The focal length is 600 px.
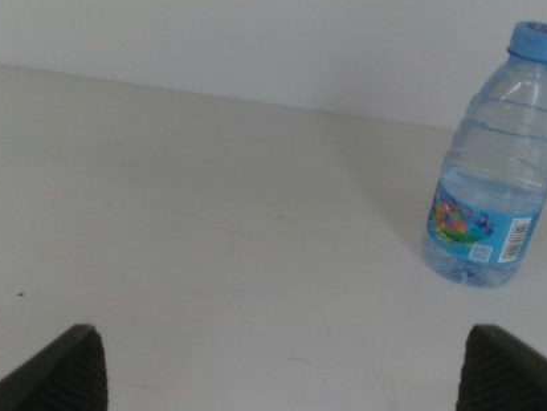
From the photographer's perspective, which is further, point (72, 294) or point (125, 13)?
point (125, 13)

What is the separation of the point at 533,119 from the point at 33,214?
33.1 centimetres

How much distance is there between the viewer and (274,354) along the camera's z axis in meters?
0.335

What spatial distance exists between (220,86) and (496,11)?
27.8 centimetres

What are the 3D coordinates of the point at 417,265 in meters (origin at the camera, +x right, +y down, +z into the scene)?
(0.101, 0.042, 0.424)

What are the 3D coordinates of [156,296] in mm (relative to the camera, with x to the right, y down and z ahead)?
(-71, 56, 365)

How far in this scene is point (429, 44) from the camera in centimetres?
59.1

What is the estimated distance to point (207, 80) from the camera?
63.5 cm

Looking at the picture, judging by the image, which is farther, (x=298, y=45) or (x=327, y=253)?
(x=298, y=45)

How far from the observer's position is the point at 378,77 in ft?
2.018

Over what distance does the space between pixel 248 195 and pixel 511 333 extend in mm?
215

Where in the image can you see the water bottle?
(493,158)

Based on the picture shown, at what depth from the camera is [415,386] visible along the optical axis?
1.075 feet

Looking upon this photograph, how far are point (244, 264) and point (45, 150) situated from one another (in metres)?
0.216

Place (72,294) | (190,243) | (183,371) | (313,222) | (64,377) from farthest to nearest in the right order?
(313,222) > (190,243) > (72,294) > (183,371) > (64,377)

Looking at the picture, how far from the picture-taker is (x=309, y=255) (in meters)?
0.420

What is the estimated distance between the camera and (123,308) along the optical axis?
0.353 meters

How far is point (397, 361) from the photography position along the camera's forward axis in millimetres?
342
